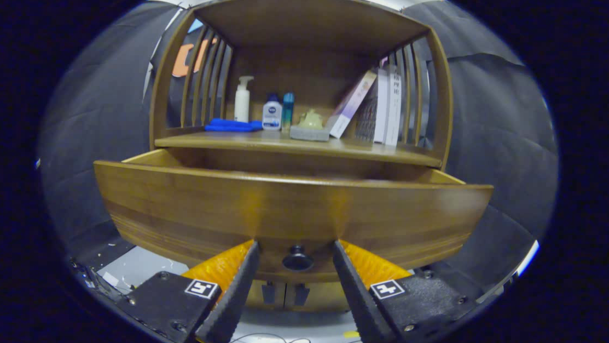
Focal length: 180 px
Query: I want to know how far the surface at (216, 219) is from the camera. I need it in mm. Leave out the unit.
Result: 128
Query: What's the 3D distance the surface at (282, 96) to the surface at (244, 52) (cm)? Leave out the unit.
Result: 24
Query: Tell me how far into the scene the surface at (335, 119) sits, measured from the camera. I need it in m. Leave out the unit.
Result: 0.46
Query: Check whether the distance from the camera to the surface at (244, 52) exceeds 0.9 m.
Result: no
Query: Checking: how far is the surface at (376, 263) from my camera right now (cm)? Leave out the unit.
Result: 10
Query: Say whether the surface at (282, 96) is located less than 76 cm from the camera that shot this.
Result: yes
